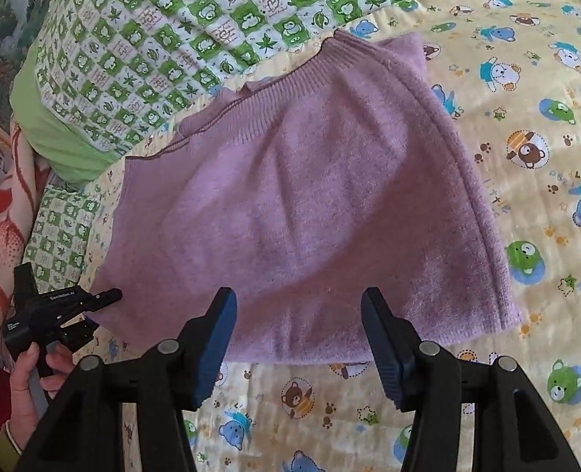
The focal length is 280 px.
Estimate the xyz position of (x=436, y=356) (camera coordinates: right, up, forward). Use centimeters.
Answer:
(4.3, -3.6, 7.0)

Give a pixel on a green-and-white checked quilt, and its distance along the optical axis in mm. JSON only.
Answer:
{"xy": [228, 2], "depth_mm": 268}

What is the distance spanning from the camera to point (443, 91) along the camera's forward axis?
0.584 feet

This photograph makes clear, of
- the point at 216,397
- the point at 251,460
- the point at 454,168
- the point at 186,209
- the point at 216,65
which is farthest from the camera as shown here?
the point at 216,65

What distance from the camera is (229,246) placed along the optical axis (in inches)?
9.36

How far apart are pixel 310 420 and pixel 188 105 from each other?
0.465m

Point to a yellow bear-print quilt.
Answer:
(552, 175)

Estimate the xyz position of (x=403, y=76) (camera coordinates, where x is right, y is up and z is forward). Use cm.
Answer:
(8.4, 11.9, 17.4)

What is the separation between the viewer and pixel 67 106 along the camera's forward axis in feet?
1.312

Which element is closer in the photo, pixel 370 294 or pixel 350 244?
pixel 370 294

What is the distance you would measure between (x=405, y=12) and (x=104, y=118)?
0.553 meters

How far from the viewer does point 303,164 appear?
21.1 centimetres

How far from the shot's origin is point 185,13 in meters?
0.275

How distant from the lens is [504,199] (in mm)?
138

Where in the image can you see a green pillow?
(55,124)

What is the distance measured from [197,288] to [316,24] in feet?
1.159

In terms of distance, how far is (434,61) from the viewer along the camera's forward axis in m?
0.186

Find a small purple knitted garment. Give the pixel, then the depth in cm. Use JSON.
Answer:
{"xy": [301, 212], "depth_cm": 20.3}

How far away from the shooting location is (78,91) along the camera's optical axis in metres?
0.367

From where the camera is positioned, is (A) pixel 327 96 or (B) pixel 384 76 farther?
(A) pixel 327 96

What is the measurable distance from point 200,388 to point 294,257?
136 mm
